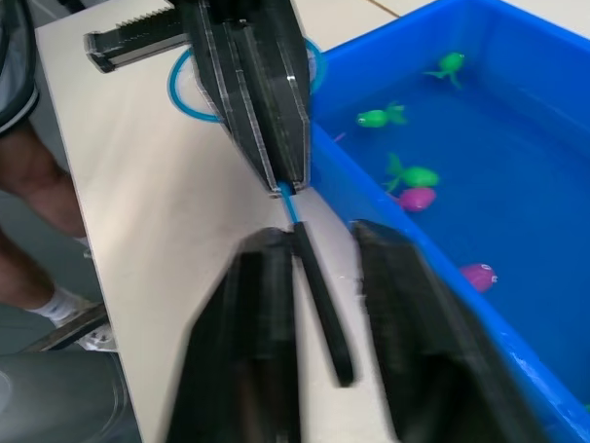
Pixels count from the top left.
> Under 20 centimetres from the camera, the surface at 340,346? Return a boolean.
True
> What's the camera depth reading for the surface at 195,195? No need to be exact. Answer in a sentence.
Its depth is about 30 centimetres.
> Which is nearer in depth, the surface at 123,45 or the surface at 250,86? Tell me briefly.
The surface at 250,86, it seems.
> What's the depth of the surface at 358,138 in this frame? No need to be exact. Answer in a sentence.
The depth is 29 centimetres.
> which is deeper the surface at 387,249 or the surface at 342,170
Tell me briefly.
the surface at 342,170
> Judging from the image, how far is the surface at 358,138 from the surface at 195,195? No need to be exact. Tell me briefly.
13 centimetres or so.
